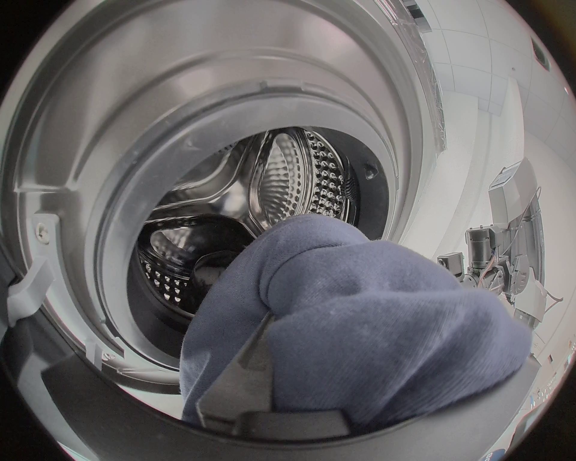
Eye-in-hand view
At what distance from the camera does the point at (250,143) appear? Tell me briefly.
The camera is 306 millimeters from the point at (250,143).
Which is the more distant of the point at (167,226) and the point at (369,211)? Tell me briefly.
I'd go with the point at (167,226).
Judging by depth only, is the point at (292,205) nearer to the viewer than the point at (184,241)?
No.
